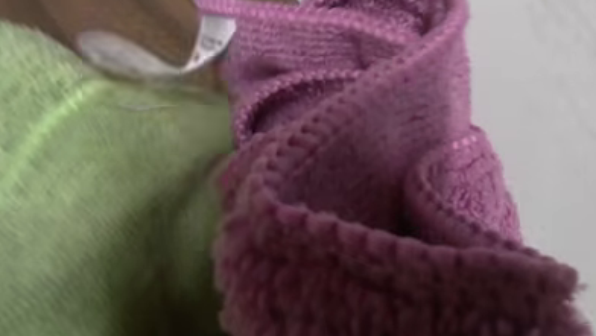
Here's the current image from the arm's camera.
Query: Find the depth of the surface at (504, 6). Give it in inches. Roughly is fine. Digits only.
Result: 9
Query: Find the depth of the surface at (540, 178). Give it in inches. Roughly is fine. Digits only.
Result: 10
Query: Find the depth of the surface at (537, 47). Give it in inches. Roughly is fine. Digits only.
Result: 9
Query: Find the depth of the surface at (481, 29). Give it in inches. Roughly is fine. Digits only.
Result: 9
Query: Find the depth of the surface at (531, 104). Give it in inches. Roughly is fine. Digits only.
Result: 9
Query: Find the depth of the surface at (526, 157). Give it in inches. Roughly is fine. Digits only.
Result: 10
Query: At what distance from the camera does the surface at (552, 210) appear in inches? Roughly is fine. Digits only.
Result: 10
